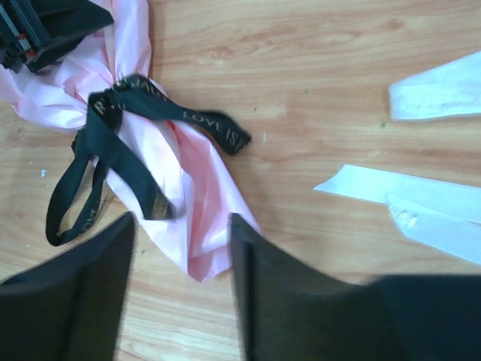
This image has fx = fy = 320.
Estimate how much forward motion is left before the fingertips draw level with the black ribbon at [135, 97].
About 131 mm along the axis.
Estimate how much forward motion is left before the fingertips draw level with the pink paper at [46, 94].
About 203 mm along the axis.
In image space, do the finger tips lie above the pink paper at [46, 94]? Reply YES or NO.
NO.
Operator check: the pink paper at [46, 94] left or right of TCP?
Should be left.
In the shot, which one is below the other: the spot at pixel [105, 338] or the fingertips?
The spot at pixel [105, 338] appears below the fingertips in the shot.
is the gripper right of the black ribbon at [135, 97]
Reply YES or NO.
YES
